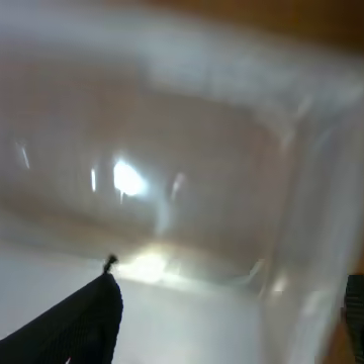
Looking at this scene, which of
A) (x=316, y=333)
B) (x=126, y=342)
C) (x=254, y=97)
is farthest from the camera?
(x=126, y=342)

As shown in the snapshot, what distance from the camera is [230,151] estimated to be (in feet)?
0.806

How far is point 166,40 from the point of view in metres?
0.239

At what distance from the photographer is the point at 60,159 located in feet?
0.885

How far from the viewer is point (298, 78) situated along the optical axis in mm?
227

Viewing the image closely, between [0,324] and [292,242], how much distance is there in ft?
0.853

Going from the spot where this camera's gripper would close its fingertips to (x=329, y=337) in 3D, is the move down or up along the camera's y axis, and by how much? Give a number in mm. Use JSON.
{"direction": "down", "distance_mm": 96}

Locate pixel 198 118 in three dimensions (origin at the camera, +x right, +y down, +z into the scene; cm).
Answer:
(1.3, -4.7, 24.5)

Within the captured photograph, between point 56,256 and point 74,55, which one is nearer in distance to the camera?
point 74,55

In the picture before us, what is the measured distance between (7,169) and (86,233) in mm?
79

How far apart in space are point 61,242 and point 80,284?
0.128ft

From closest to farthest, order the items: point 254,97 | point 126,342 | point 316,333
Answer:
1. point 254,97
2. point 316,333
3. point 126,342

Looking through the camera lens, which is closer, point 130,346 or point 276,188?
point 276,188

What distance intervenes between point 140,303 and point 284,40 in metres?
0.236

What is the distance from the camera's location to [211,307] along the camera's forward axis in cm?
27.2

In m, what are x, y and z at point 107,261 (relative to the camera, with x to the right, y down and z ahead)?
(-0.059, 0.065, 0.279)

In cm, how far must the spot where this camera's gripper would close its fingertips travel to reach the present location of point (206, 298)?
18.8

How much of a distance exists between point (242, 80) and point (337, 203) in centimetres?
11.8

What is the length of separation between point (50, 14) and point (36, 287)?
0.216 m

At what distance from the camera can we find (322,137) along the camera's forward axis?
0.232 metres

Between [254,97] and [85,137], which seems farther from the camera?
[85,137]

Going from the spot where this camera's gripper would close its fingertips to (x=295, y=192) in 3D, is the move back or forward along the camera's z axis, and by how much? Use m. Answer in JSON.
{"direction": "forward", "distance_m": 0.149}

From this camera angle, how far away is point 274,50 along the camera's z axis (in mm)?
227

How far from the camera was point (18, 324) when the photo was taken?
0.305 meters

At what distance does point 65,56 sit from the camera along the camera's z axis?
0.834 ft

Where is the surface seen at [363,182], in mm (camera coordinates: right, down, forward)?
(138, 0, 232)

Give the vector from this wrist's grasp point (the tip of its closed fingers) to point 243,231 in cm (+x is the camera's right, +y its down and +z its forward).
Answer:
(3.5, 0.4, 16.1)
